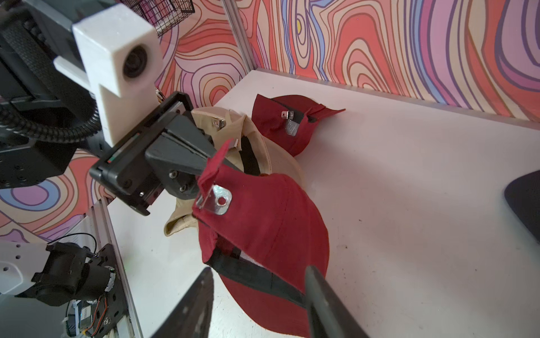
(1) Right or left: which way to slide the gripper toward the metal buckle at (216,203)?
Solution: left
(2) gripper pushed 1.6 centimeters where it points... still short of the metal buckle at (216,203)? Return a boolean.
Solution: true
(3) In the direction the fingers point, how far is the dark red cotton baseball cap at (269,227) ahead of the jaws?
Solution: approx. 0.04 meters
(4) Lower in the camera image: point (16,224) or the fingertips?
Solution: the fingertips
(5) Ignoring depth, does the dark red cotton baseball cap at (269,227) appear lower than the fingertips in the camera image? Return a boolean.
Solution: false
